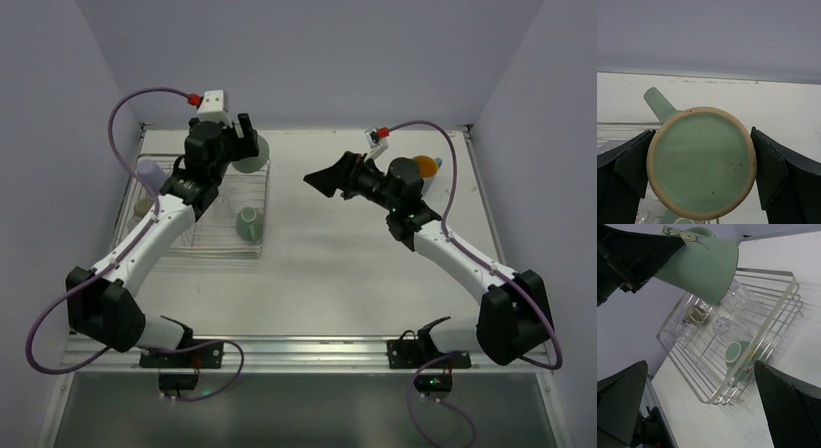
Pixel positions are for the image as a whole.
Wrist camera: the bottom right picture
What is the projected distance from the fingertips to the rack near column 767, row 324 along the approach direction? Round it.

16 cm in the pointing direction.

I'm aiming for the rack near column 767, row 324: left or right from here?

The rack near column 767, row 324? right.

